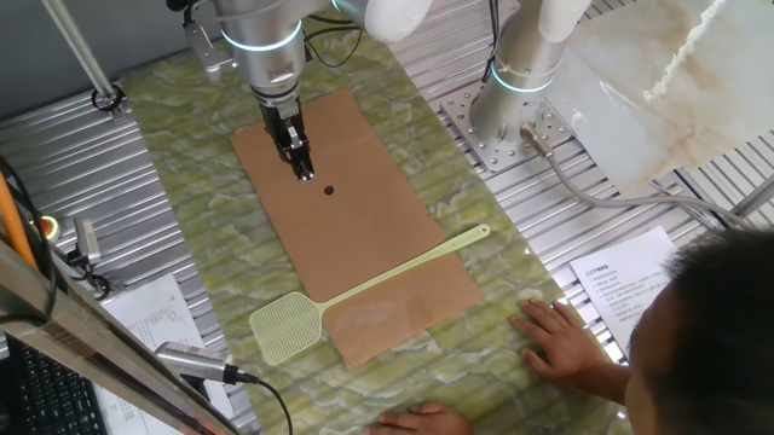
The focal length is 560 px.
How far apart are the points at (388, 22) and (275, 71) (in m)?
0.18
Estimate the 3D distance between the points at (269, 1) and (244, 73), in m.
0.13
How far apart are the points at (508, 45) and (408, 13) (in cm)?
44.0
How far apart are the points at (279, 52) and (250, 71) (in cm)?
5.0
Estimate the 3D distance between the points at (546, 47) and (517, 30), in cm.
6.0
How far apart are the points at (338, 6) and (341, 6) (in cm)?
1.1
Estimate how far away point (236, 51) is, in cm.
69.9
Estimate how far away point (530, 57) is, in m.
1.01
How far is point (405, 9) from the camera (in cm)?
63.0
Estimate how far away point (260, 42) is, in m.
0.68
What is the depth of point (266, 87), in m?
0.75
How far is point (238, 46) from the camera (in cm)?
69.3
